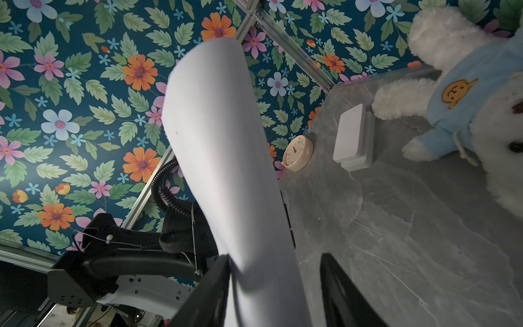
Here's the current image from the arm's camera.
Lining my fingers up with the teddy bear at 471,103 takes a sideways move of 246 millimeters right.
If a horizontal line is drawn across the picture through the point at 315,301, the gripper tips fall above it.
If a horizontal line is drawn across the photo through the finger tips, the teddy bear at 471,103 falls above it.
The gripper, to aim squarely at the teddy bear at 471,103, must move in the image up.
